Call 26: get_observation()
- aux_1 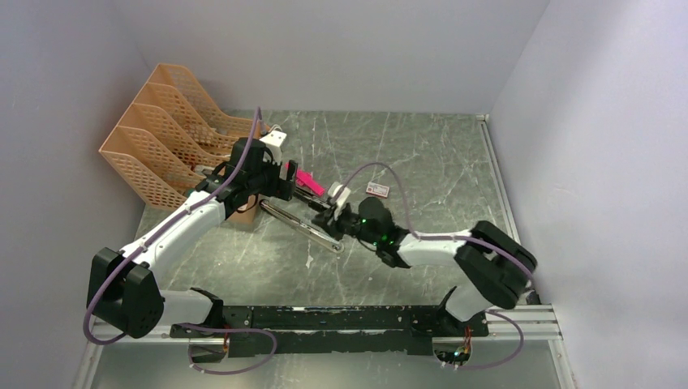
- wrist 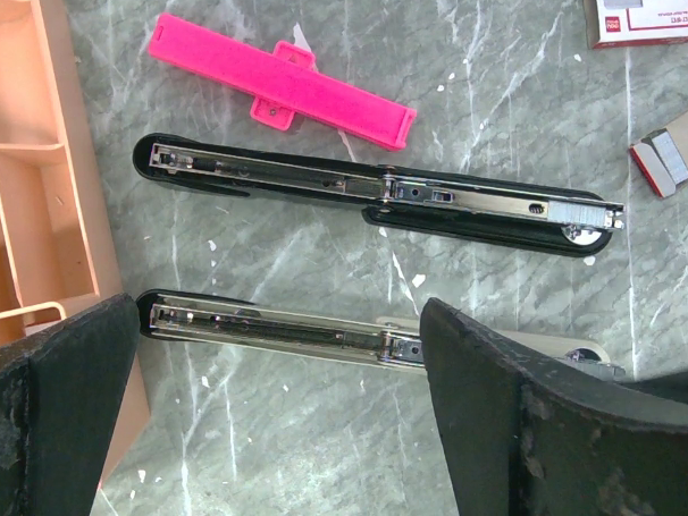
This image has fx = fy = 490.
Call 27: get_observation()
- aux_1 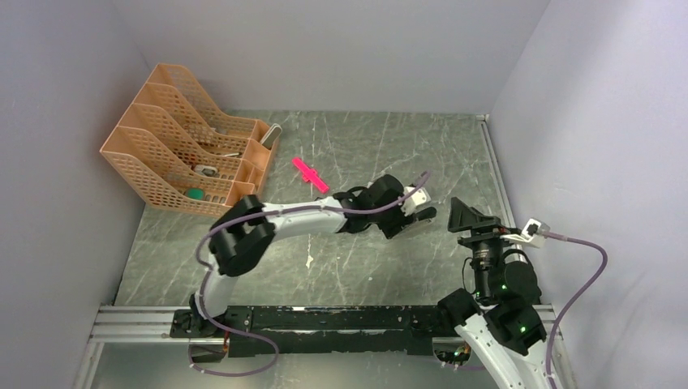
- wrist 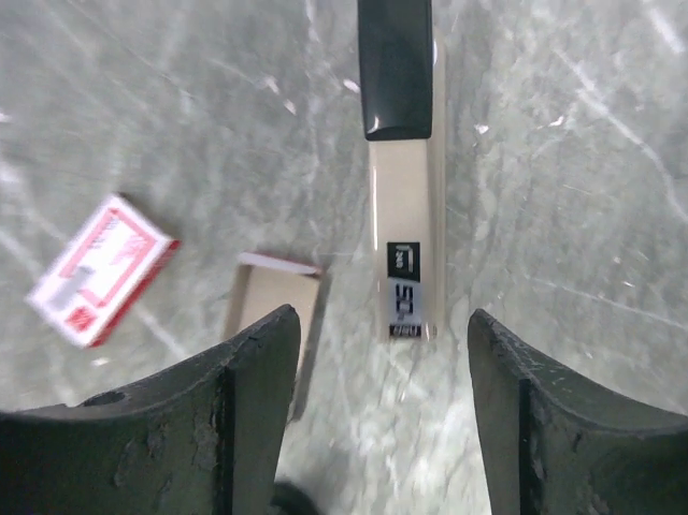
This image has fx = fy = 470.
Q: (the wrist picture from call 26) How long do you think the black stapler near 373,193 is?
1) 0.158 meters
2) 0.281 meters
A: 2
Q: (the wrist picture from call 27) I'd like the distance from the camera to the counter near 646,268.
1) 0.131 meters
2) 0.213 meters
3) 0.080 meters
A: 2
